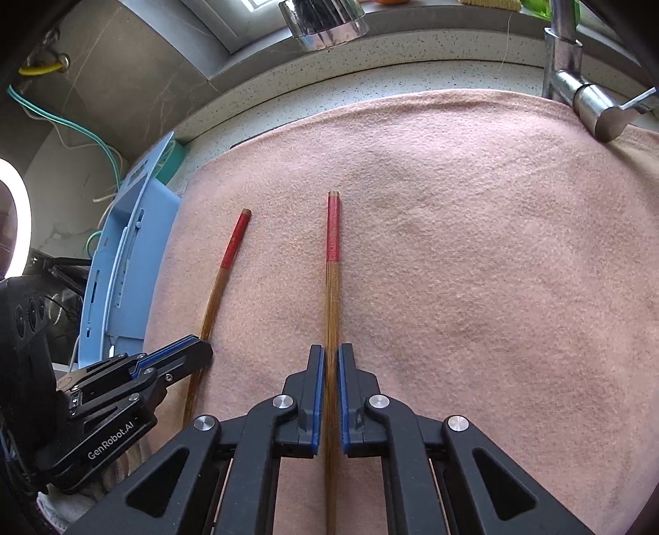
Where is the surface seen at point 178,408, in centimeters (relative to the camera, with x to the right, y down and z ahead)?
(-12.2, 9.8, 15.9)

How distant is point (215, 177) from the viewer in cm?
21.9

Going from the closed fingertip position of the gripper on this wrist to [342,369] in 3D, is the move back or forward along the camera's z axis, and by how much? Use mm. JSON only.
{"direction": "back", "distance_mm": 31}

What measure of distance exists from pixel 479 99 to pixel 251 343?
0.751 feet

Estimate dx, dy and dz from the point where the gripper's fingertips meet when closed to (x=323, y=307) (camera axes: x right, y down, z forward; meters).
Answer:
(-0.005, -0.025, 0.005)

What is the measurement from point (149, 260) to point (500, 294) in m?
0.30

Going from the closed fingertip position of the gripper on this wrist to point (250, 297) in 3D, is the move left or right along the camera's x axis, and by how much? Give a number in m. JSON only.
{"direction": "left", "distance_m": 0.052}

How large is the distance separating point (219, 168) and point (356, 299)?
0.658 ft

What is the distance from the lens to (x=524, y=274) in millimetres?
94

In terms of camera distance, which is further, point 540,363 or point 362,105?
point 362,105

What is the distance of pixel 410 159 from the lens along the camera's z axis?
135mm

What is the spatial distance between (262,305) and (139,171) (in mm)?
295

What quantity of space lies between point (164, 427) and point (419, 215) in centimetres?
25.2

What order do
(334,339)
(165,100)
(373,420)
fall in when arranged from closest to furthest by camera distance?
1. (373,420)
2. (334,339)
3. (165,100)

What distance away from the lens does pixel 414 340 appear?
0.11m

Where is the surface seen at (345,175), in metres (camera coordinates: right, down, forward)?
(0.009, -0.071, 0.153)

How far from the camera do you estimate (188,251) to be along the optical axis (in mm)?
200

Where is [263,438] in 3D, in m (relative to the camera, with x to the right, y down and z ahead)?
(-0.019, 0.043, 0.060)

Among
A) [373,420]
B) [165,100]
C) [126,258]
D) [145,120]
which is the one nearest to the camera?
[373,420]

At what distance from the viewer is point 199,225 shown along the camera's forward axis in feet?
0.67

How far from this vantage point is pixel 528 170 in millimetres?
101

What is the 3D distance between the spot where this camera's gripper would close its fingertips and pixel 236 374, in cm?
6.6

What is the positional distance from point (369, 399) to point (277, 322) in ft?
0.26

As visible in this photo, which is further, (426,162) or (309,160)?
(309,160)

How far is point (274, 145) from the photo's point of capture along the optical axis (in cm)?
19.3

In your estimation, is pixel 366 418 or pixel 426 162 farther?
pixel 426 162

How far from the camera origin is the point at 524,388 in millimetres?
81
